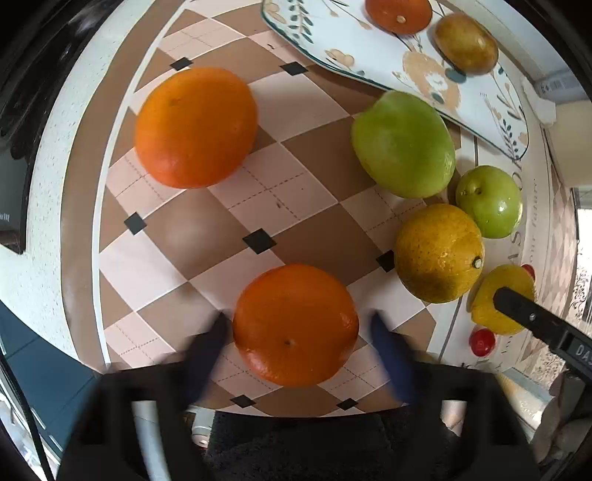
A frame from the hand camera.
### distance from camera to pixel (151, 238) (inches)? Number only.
4.5

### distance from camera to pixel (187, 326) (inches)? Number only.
4.9

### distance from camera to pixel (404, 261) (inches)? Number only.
4.2

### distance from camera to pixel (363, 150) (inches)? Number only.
3.9

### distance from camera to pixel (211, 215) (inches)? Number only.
4.7

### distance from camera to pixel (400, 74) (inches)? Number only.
4.6

